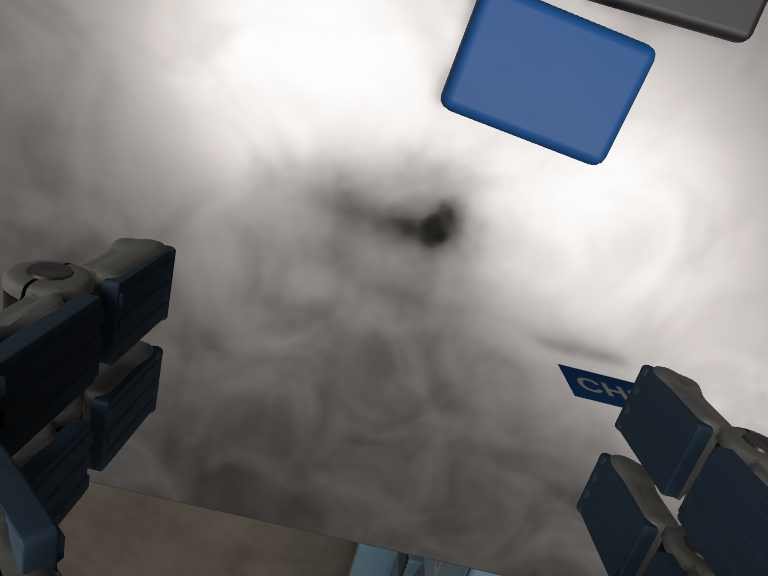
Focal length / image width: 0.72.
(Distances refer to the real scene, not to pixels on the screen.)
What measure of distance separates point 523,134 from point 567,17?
0.04m

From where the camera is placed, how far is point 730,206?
0.26 metres

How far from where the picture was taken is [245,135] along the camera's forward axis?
10.04 inches

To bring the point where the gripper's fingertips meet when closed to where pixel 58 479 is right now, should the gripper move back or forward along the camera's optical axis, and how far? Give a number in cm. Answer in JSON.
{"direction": "back", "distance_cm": 4.4}

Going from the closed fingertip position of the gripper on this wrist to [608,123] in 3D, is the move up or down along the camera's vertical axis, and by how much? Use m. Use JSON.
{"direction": "up", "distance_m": 0.093}

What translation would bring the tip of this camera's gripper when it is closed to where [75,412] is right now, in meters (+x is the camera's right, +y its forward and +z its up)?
(-0.065, -0.033, 0.000)

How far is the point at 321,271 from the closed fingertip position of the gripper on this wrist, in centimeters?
13.8

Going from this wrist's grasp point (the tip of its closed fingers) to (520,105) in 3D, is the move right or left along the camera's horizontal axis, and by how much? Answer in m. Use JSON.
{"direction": "right", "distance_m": 0.053}

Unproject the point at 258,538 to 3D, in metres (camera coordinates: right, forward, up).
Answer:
(-0.326, 1.445, -0.650)

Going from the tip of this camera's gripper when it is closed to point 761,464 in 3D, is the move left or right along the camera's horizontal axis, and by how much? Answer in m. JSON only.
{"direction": "right", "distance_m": 0.071}

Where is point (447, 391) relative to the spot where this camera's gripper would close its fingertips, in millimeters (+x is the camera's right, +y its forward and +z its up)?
(32, 151, -30)

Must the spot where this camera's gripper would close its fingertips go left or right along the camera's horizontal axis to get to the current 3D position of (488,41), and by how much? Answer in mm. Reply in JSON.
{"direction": "right", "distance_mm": 39}

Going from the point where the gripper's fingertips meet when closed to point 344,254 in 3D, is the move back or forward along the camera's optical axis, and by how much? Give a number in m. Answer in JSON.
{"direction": "forward", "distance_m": 0.126}

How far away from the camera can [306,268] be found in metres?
0.28

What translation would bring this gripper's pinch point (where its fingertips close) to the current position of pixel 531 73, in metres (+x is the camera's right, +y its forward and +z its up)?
(0.056, 0.073, 0.111)

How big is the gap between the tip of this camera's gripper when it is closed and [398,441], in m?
0.17

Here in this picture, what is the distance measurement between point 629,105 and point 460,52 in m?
0.07

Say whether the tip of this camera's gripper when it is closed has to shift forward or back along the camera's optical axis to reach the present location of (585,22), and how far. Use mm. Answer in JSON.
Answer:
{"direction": "forward", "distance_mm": 68}

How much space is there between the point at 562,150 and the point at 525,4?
0.06 metres

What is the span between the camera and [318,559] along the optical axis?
4.800 ft
